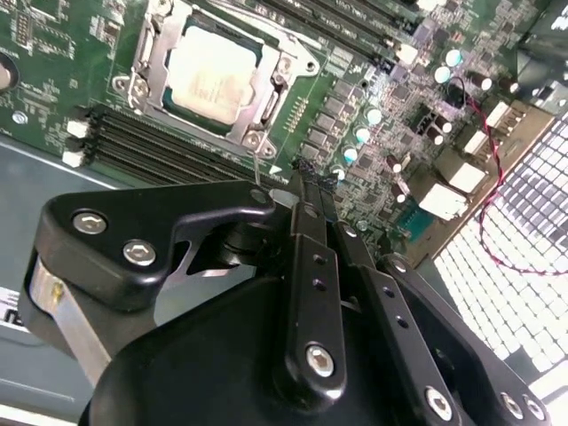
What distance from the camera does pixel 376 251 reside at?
257 millimetres

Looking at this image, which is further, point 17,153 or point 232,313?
point 17,153

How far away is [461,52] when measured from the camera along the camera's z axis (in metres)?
0.188

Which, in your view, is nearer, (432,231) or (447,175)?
(447,175)

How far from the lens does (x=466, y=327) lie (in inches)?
3.87

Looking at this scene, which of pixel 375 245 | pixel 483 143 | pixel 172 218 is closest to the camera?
pixel 172 218

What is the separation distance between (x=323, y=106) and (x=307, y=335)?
0.526 ft

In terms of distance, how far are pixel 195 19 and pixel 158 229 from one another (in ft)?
0.474

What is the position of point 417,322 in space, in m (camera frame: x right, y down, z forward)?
(0.039, 0.032, 0.101)

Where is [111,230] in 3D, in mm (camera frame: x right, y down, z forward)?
(-35, 4, 73)

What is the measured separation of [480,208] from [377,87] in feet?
0.293

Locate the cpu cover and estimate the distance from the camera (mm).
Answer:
[153,64], 190 mm

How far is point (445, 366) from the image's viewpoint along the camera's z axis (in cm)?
9.3

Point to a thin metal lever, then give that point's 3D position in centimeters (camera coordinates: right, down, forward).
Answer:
(257,169), at (-1.6, -2.6, 22.5)

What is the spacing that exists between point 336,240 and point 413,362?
5.2 cm

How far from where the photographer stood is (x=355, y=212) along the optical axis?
243 mm

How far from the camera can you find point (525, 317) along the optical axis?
14.7 centimetres

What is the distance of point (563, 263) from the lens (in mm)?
142

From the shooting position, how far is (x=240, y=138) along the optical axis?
0.210m
